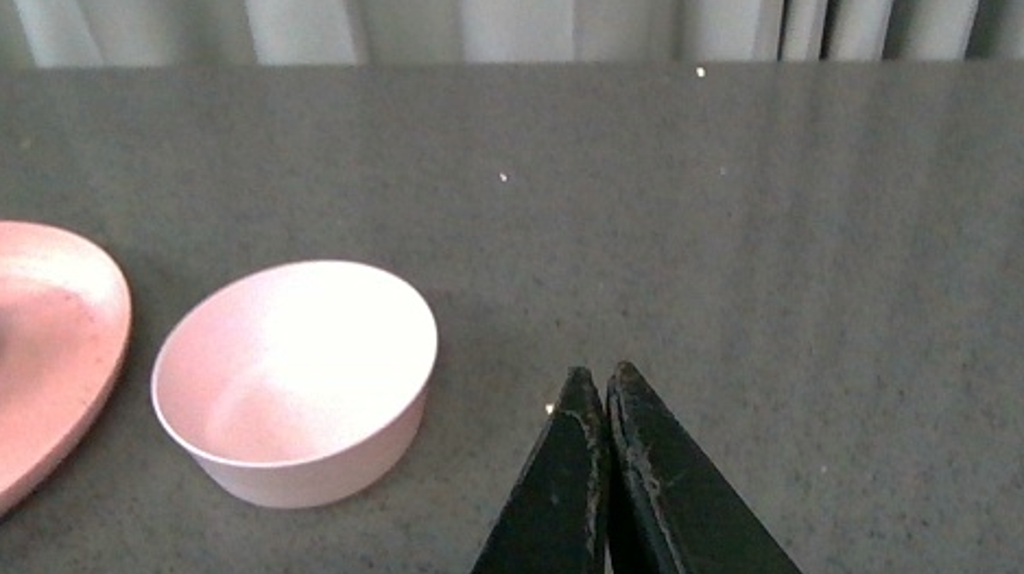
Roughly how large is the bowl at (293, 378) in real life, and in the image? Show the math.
Real span ≈ 12.0 cm
Opposite edges: (206, 473), (399, 280)
Span in pixels = √((399 − 206)² + (473 − 280)²) = 273 px
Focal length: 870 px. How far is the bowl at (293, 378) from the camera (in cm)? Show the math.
Distance from the camera = focal length × real span ÷ span in pixels = 870 × 12.0 ÷ 273 = 38.2 cm
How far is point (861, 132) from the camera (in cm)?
61.3
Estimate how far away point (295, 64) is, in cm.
72.0
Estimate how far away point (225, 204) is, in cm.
54.2
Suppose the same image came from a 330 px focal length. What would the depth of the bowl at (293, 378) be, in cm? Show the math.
Distance from the camera = focal length × real span ÷ span in pixels = 330 × 12.0 ÷ 273 = 14.5 cm
